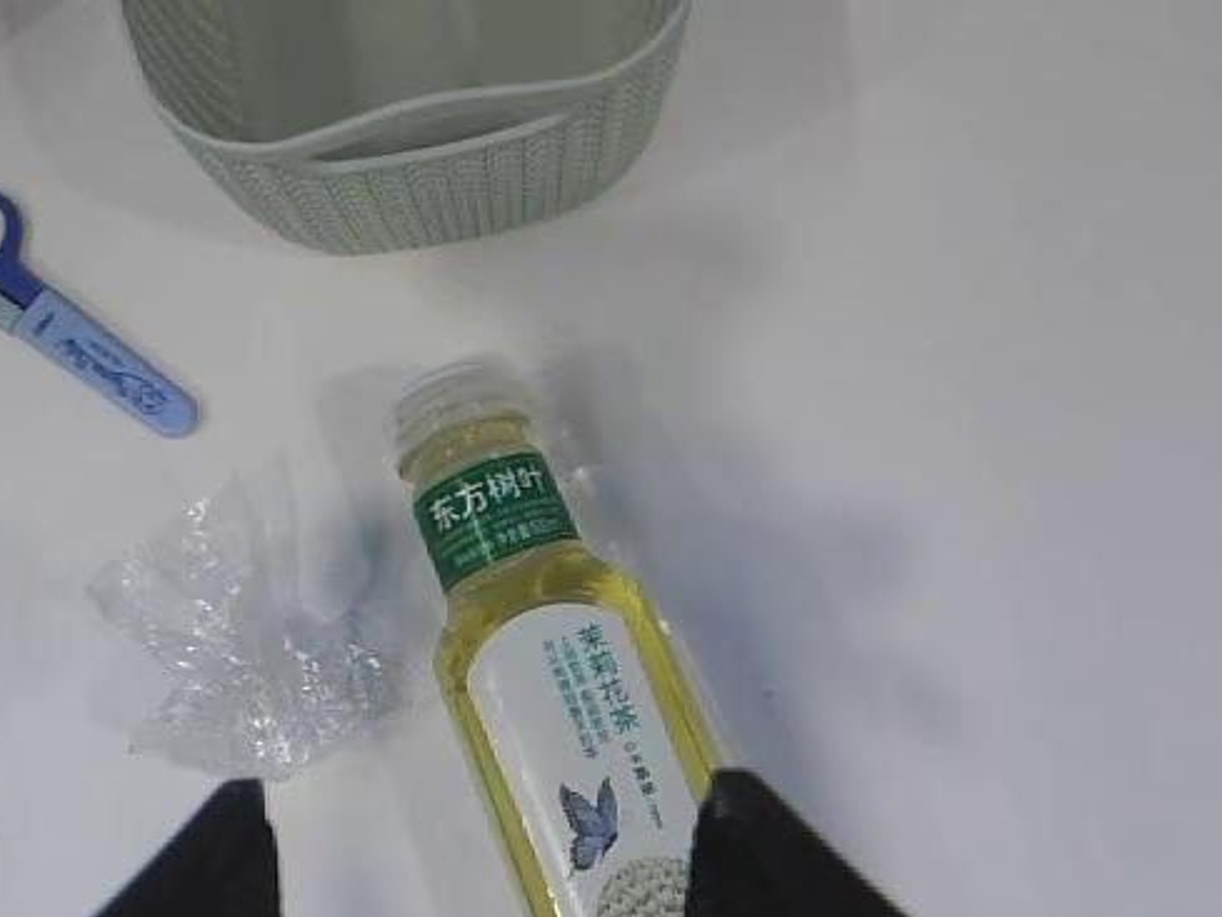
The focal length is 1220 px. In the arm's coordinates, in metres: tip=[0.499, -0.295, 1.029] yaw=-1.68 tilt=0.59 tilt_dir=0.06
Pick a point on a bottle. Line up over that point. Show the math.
Bottle: pixel (578, 718)
Spot straight below the gripper: (542, 771)
Gap right in the picture ~ 0.010 m
Gap up in the picture ~ 0.013 m
Picture right, in the arm's axes = (cos(yaw), sin(yaw)) = (cos(-1.68), sin(-1.68)) = (-0.109, -0.994)
Picture up, in the arm's axes = (-sin(yaw), cos(yaw)) = (0.994, -0.109)
Move = gap right * picture right + gap up * picture up = 0.010 * (-0.109, -0.994) + 0.013 * (0.994, -0.109) = (0.012, -0.011) m
New position = tip + move = (0.499, -0.295) + (0.012, -0.011) = (0.511, -0.306) m
Distance to move = sqrt(0.012**2 + (-0.011)**2) = 0.016 m
Lined up already (within 0.02 m)? 0.016 < 0.02, so yes
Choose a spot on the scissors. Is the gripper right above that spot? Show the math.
Scissors: pixel (1, 293)
Spot straight below the gripper: (542, 771)
Gap right in the picture ~ -0.179 m
Gap up in the picture ~ 0.154 m
Picture right, in the arm's axes = (cos(yaw), sin(yaw)) = (cos(-1.68), sin(-1.68)) = (-0.109, -0.994)
Picture up, in the arm's axes = (-sin(yaw), cos(yaw)) = (0.994, -0.109)
Move = gap right * picture right + gap up * picture up = -0.179 * (-0.109, -0.994) + 0.154 * (0.994, -0.109) = (0.173, 0.161) m
New position = tip + move = (0.499, -0.295) + (0.173, 0.161) = (0.672, -0.134) m
Distance to move = sqrt(0.173**2 + 0.161**2) = 0.236 m
Lined up (within 0.02 m)? 0.236 >= 0.02, so no
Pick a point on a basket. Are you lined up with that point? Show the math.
Basket: pixel (368, 126)
Spot straight below the gripper: (542, 771)
Gap right in the picture ~ -0.039 m
Gap up in the picture ~ 0.157 m
Picture right, in the arm's axes = (cos(yaw), sin(yaw)) = (cos(-1.68), sin(-1.68)) = (-0.109, -0.994)
Picture up, in the arm's axes = (-sin(yaw), cos(yaw)) = (0.994, -0.109)
Move = gap right * picture right + gap up * picture up = -0.039 * (-0.109, -0.994) + 0.157 * (0.994, -0.109) = (0.160, 0.022) m
New position = tip + move = (0.499, -0.295) + (0.160, 0.022) = (0.659, -0.273) m
Distance to move = sqrt(0.160**2 + 0.022**2) = 0.162 m
Lined up (within 0.02 m)? 0.162 >= 0.02, so no
